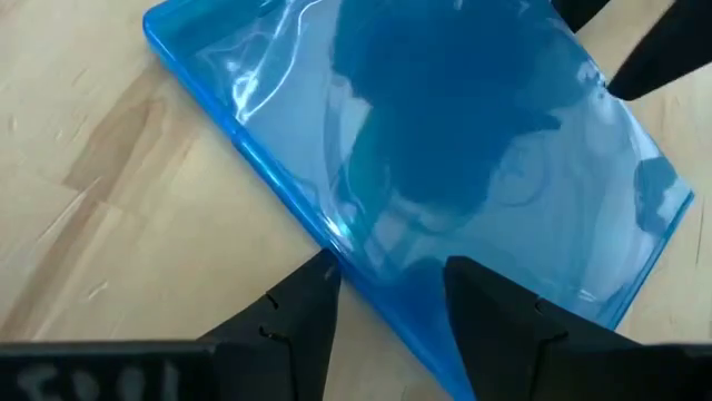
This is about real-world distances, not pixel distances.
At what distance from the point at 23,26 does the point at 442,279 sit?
134 millimetres

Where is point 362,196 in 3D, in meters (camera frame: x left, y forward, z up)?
(-0.001, 0.109, 0.002)

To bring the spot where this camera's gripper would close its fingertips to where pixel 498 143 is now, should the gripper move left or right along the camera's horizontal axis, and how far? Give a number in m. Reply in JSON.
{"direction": "right", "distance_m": 0.040}

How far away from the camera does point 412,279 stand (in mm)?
110

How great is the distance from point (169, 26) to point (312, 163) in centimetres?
5.5

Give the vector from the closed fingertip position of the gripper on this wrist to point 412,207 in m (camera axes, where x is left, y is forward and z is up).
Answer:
(-0.007, 0.004, 0.018)

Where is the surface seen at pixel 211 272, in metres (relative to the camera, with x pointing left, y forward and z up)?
(0.040, 0.097, -0.019)

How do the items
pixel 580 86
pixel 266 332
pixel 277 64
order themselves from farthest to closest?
pixel 580 86
pixel 277 64
pixel 266 332

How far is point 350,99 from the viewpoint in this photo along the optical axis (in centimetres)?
11.4

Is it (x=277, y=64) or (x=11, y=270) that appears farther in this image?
(x=277, y=64)

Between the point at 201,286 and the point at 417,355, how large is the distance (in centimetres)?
6.5

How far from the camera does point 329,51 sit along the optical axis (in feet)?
0.373

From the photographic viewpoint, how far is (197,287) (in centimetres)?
9.6

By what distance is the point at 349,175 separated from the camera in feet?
0.359

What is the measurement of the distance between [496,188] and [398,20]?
0.067 meters

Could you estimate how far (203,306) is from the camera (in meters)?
0.095

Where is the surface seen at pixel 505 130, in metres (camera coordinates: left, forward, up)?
(-0.053, 0.130, 0.026)

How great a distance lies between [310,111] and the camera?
0.110m

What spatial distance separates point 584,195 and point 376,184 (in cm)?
8.6

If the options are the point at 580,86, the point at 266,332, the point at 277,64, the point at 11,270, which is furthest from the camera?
the point at 580,86

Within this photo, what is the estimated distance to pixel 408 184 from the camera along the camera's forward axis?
11.5 centimetres

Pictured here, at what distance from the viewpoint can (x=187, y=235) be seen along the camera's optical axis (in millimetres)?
97

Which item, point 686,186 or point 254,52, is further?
point 686,186

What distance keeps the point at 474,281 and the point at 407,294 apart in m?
0.029

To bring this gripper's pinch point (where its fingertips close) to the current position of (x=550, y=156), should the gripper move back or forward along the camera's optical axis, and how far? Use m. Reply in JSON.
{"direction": "forward", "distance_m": 0.026}

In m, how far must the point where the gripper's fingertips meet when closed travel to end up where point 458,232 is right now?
0.026
